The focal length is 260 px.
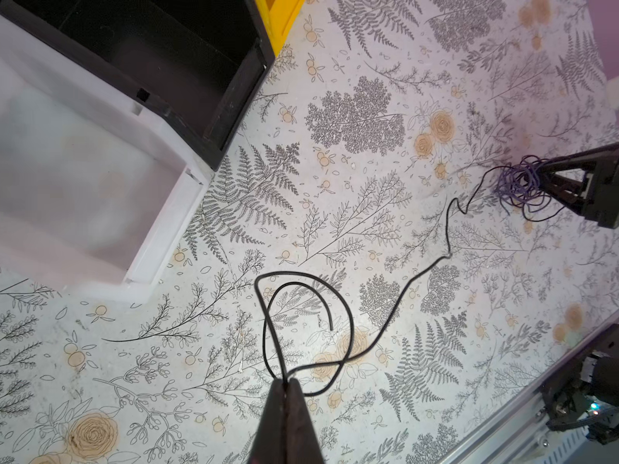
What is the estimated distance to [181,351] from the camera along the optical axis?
9.25 inches

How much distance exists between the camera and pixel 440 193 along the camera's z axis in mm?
359

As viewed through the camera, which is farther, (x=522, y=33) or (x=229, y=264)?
(x=522, y=33)

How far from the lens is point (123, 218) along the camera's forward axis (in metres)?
0.222

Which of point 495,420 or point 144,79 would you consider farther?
point 495,420

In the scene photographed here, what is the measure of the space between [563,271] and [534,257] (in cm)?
6.6

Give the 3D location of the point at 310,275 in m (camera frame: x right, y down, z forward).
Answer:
(-0.001, 0.046, 0.287)

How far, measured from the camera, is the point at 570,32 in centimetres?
47.2

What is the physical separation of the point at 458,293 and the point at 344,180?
21.3 cm

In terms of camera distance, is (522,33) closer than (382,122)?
No

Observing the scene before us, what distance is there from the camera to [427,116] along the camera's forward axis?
14.13 inches

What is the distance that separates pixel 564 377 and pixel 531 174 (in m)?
0.285

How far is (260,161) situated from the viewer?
0.900 ft

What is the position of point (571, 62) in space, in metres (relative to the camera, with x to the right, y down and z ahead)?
(0.416, -0.253, 0.470)

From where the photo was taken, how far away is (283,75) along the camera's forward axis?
28.9cm

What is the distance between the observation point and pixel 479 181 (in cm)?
38.6

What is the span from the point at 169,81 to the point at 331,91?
17.3cm

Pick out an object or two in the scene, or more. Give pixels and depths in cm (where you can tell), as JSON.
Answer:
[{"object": "white bin", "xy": [168, 192]}, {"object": "black cable", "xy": [407, 281]}, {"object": "black bin", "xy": [243, 92], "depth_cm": 23.3}]
